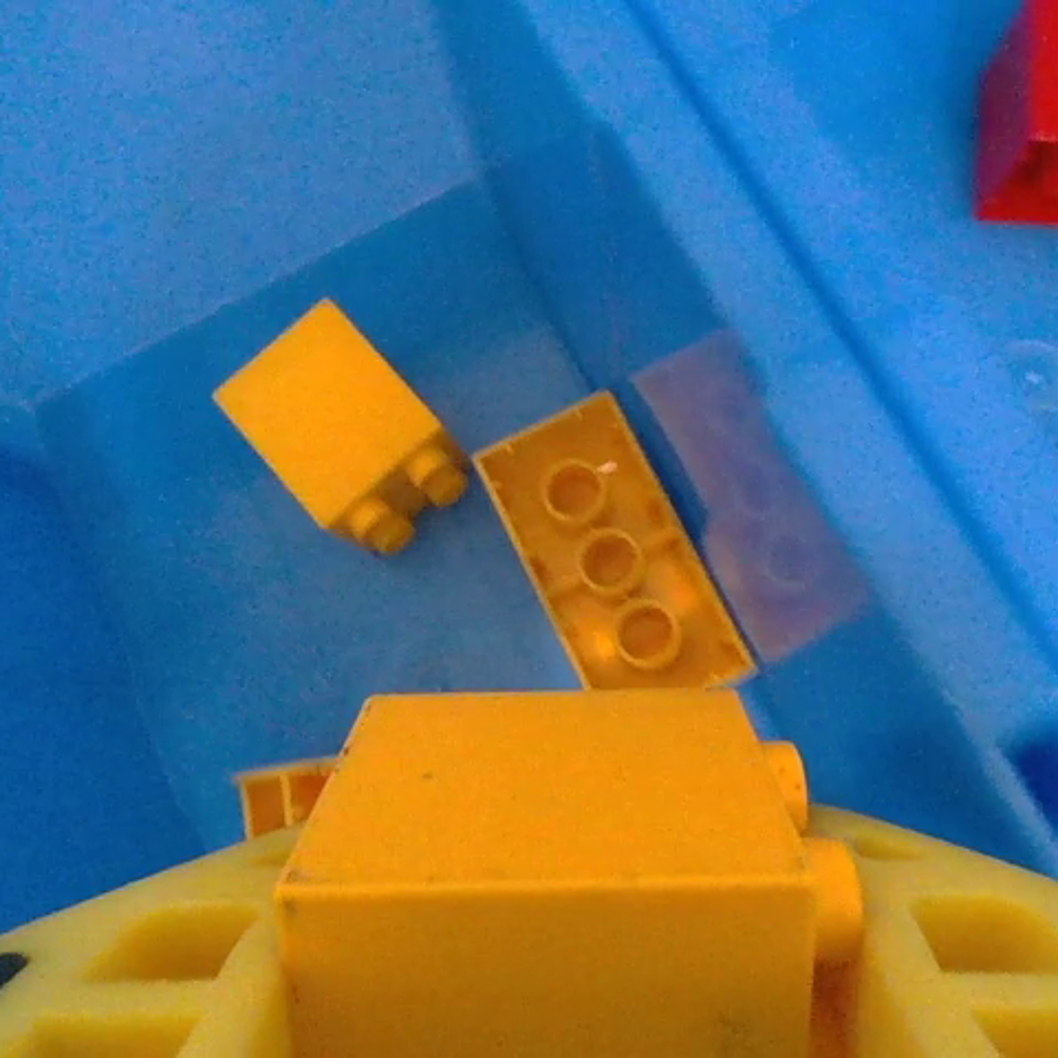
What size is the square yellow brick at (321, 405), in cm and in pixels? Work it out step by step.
Real size ≈ 4.7 cm
Edge pixels: (269, 344), (415, 515)
Size in pixels = √((415 - 269)² + (515 - 344)²) = 225 px
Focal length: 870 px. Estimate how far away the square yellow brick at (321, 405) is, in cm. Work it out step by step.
Distance = focal length · real size / size in pixels = 870 · 4.7 / 225 = 18.2 cm
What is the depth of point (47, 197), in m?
0.163
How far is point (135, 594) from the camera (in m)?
0.203
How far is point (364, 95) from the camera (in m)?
0.176
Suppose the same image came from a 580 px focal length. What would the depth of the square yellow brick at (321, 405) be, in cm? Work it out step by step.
Distance = focal length · real size / size in pixels = 580 · 4.7 / 225 = 12.1 cm
